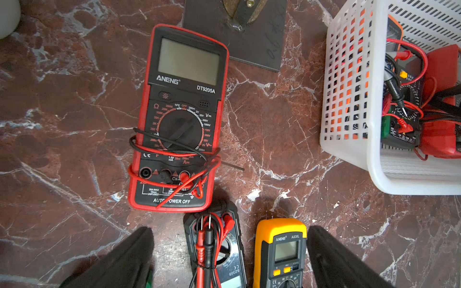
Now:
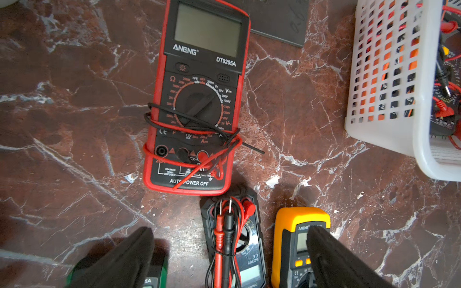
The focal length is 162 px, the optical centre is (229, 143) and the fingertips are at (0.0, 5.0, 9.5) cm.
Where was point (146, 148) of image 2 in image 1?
[131, 170]
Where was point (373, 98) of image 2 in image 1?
[340, 119]
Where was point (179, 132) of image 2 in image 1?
[162, 155]
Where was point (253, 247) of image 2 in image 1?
[234, 259]
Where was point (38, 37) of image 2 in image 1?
[28, 67]
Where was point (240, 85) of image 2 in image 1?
[219, 110]
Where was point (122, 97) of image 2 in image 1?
[109, 121]
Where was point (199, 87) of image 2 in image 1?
[181, 113]
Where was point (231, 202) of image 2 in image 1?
[210, 219]
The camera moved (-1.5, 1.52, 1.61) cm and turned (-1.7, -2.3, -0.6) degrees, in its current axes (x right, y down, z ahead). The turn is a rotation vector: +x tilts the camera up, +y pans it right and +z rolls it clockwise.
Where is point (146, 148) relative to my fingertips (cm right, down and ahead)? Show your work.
Same point in image 1: (131, 170)
Lens distortion: small, but non-square pixels can throw off triangulation
Estimated depth ≈ 15.0 cm
Right of the camera = (x - centre x) × depth / focal length = (146 - 229) × 15.0 / 162 = -7.7 cm
Down from the camera = (y - centre y) × depth / focal length = (148 - 143) × 15.0 / 162 = 0.5 cm
From the fingertips = (right, down, depth) - fingertips = (-7.7, 0.5, 15.0) - (0.0, 5.0, 9.5) = (-7.7, -4.5, 5.5) cm
Between the fingers? no
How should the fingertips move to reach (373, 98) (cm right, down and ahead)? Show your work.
Same point in image 1: (340, 119)
Lens distortion: small
With the camera's turn undone = (340, 119) rotated by (1.7, 2.3, 0.6) degrees = (351, 115)
Parallax in x = 351 - 373 = -22 px
Pixels from centre = 351 - 229 = 122 px
Depth = (focal length × move right - pixels from centre × move ahead) / parallax = (162 × (-1.5) - 122 × 1.61) / (-22) = (-243 - 196.42) / (-22) = -439.42 / (-22) = 20.0 cm
Right of the camera ≈ 17.9 cm
Down from the camera ≈ -5.2 cm
From the fingertips = (right, down, depth) - fingertips = (17.9, -5.2, 20.0) - (0.0, 5.0, 9.5) = (17.9, -10.2, 10.5) cm
Between the fingers? no
